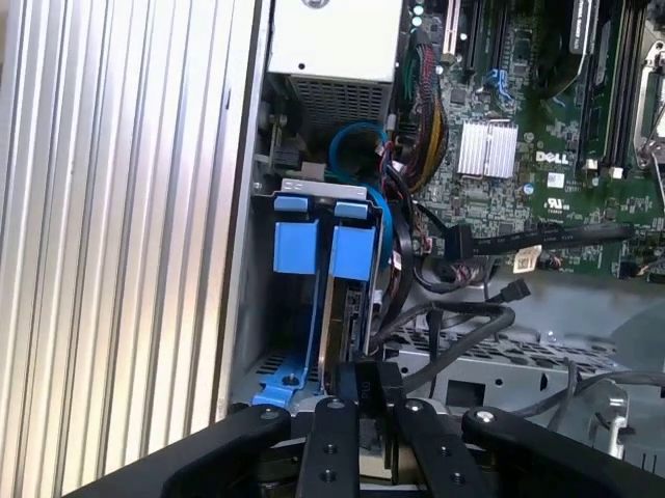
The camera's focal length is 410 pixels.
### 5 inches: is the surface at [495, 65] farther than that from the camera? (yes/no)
Yes

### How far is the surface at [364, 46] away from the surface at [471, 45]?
Measured point to point, the surface at [364, 46] and the surface at [471, 45] are 6.8 inches apart.

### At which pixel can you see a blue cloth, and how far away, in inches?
I'd need a view that shows the blue cloth, and this one doesn't.

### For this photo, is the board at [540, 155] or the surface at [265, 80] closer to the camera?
Of the two, the board at [540, 155] and the surface at [265, 80], the one nearest the camera is the surface at [265, 80].

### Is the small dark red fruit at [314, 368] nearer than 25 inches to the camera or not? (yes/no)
There isn't a small dark red fruit in this view.

